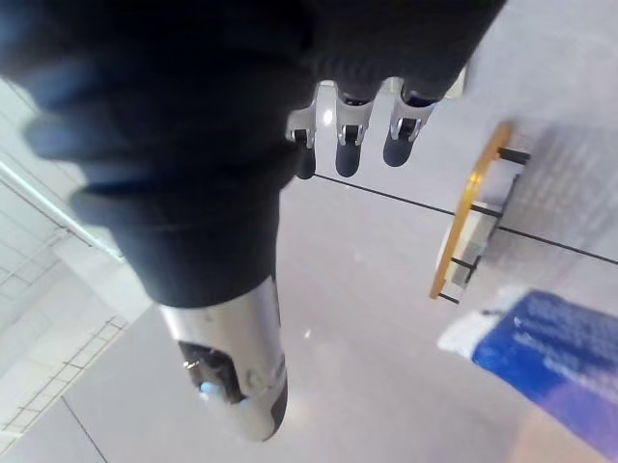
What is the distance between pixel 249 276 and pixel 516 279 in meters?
0.600

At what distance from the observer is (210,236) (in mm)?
60

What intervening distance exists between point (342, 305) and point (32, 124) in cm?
103.8

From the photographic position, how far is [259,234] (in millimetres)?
66

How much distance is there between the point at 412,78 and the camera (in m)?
0.085

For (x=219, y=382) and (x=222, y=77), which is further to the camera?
(x=219, y=382)

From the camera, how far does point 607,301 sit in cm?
43.5

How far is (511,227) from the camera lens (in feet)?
1.469

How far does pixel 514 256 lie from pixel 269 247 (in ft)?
1.808

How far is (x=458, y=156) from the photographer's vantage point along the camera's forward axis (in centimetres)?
41.7

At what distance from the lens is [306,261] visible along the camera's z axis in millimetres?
943

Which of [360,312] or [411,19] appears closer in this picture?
[411,19]

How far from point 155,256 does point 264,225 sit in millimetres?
24

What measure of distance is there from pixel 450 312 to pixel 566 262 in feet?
1.036

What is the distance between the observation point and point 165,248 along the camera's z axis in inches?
2.36

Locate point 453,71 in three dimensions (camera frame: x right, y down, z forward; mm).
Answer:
(44, -49, 83)

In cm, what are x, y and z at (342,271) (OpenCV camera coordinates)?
(12.7, 9.1, 89.6)

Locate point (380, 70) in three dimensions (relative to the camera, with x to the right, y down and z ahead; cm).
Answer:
(2.1, -4.6, 7.8)

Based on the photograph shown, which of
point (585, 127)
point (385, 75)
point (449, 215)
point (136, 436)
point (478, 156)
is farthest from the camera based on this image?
point (136, 436)

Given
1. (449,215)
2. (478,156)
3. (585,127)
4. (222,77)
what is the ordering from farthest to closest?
(449,215) > (478,156) > (585,127) > (222,77)

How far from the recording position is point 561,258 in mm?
435

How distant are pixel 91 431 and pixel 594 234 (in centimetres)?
137.4

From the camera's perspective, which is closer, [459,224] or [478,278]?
[459,224]
